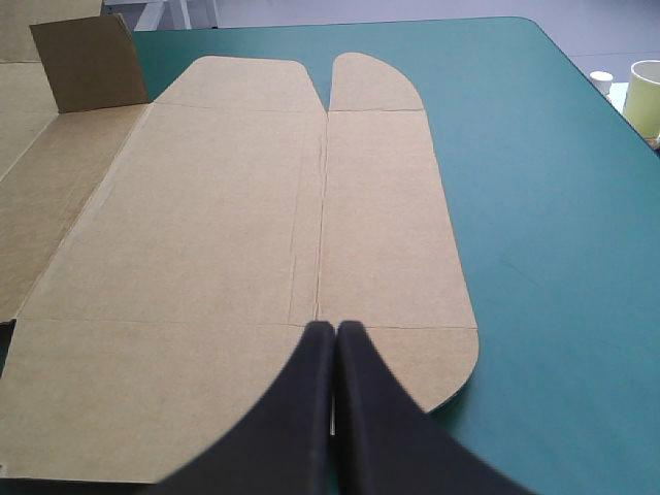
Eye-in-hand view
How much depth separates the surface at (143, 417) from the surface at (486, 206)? approx. 0.164 metres
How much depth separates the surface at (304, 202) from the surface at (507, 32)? approx. 0.300 metres
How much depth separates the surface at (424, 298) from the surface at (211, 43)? approx. 0.354 metres
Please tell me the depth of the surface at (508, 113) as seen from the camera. approx. 0.514 metres
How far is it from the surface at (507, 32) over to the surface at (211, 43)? approx. 0.386 metres
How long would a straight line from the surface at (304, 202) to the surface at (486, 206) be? approx. 0.147 metres
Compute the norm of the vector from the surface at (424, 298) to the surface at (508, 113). approx. 0.286 metres
